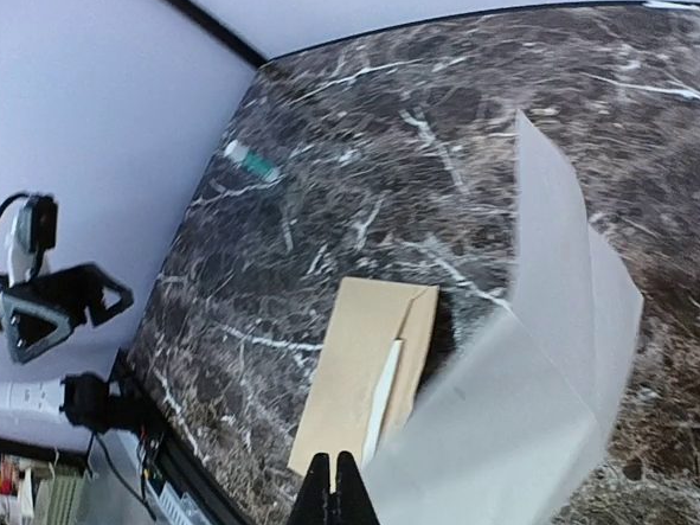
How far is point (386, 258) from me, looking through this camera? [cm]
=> 42.2 centimeters
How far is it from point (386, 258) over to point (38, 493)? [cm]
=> 90.4 centimeters
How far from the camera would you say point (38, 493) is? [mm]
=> 607 millimeters
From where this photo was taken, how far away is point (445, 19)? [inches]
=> 19.8 inches
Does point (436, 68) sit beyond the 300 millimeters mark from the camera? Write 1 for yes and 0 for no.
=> 1
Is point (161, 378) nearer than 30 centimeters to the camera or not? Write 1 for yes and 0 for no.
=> 0
